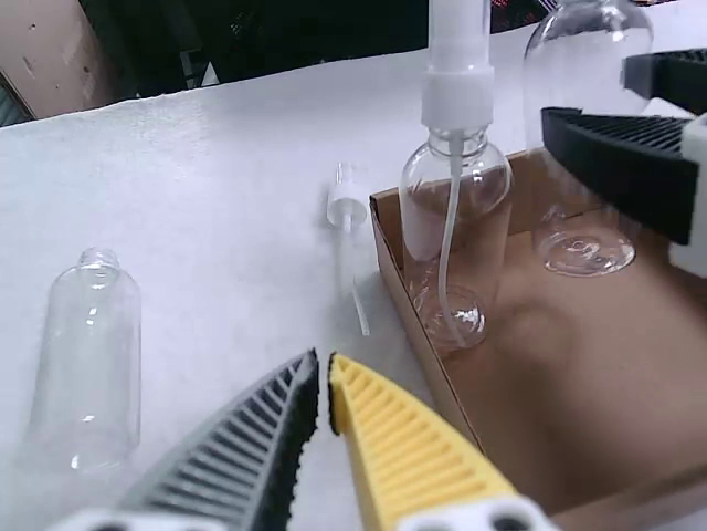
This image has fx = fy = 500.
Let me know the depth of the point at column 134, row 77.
About 130.1 cm.
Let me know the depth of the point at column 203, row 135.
About 37.5 cm.
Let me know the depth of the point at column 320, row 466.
About 20.3 cm.
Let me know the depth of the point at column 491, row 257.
About 19.9 cm.
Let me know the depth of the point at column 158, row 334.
About 25.7 cm.
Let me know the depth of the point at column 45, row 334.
About 26.4 cm.
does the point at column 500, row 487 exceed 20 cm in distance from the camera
No.
